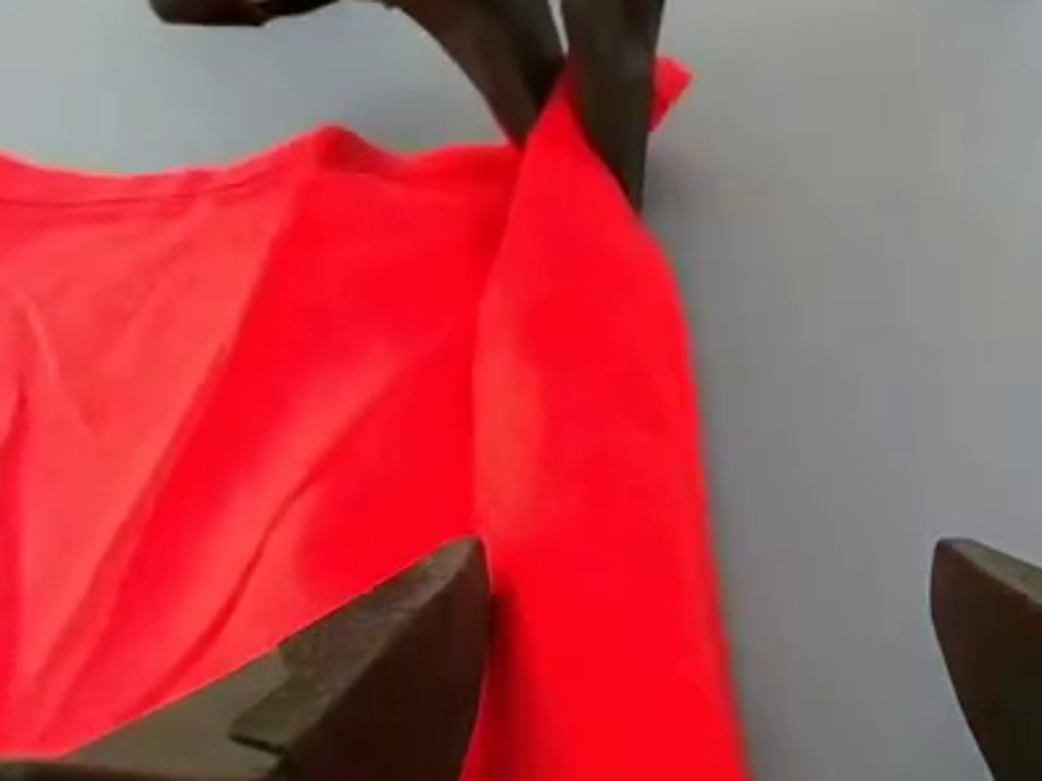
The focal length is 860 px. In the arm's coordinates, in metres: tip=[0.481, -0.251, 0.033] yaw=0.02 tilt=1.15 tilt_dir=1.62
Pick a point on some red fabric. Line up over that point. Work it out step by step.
Red fabric: at (27, 485)
Spot straight below the gripper: (712, 719)
Offset right in the image ≈ -0.142 m
Offset up in the image ≈ 0.058 m
Image right, in the arm's axes = (cos(yaw), sin(yaw)) = (cos(0.02), sin(0.02)) = (1.000, 0.020)
Image up, in the arm's axes = (-sin(yaw), cos(yaw)) = (-0.020, 1.000)
Move = offset right · image right + offset up · image up = -0.142 · (1.000, 0.020) + 0.058 · (-0.020, 1.000) = (-0.143, 0.055) m
New position = tip + move = (0.481, -0.251) + (-0.143, 0.055) = (0.338, -0.196) m
Length of the move = √((-0.143)² + 0.055²) = 0.153 m
Lined up before the move (within 0.02 m)? 0.153 ≥ 0.02, so no
